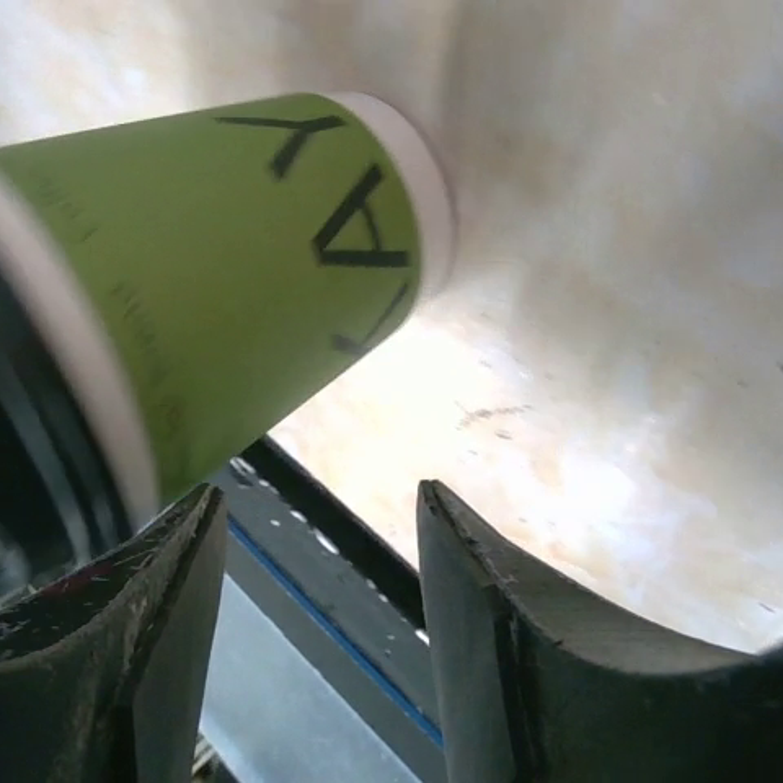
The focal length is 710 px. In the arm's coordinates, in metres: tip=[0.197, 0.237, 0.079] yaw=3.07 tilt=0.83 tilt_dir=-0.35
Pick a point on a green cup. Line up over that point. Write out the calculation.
Green cup: pixel (216, 243)
Going straight down, the gripper lands at: (504, 368)
Gap right in the image ≈ -0.021 m
Gap up in the image ≈ 0.052 m
Image right, in the arm's axes = (cos(yaw), sin(yaw)) = (cos(3.07), sin(3.07)) = (-0.997, 0.072)
Image up, in the arm's axes = (-sin(yaw), cos(yaw)) = (-0.072, -0.997)
Move = gap right · image right + gap up · image up = -0.021 · (-0.997, 0.072) + 0.052 · (-0.072, -0.997) = (0.017, -0.053) m
New position = tip + move = (0.197, 0.237) + (0.017, -0.053) = (0.214, 0.184) m
Length of the move = √(0.017² + (-0.053)²) = 0.056 m
Lined up to begin with (within 0.02 m)? 0.056 ≥ 0.02, so no
